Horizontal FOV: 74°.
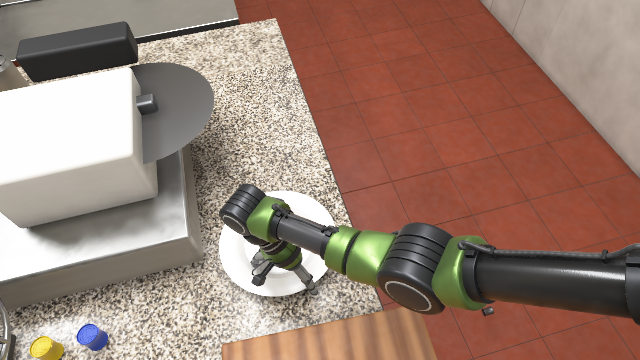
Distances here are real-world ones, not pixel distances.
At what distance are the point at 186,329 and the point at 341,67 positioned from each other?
2143 millimetres

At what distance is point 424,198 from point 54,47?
165.3 centimetres

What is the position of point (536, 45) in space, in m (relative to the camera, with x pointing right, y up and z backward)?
(1.348, 0.837, -2.651)

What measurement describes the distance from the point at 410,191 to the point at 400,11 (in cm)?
157.5

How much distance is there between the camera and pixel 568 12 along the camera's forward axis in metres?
2.344

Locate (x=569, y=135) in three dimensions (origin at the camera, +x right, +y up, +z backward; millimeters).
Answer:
(1367, 244, -2333)

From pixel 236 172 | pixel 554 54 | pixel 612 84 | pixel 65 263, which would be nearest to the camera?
pixel 65 263

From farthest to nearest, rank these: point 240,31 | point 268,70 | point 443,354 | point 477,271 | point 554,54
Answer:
point 554,54 > point 443,354 > point 240,31 > point 268,70 > point 477,271

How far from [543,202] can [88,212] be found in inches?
77.76

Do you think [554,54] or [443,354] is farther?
[554,54]

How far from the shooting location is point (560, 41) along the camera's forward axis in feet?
8.042

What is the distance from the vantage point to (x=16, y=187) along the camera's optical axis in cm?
82.5

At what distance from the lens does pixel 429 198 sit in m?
2.125

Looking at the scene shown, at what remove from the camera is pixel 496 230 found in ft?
6.583

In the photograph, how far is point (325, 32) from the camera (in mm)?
2957

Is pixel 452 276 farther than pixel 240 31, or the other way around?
pixel 240 31

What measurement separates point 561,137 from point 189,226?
2155 mm

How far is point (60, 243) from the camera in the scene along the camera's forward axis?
0.905 m

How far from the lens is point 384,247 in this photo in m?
0.633

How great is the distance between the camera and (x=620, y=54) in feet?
6.861

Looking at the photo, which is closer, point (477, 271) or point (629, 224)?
point (477, 271)

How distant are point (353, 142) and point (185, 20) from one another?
109.3 centimetres

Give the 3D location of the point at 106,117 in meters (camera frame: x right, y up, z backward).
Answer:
(-0.449, 0.132, -0.896)
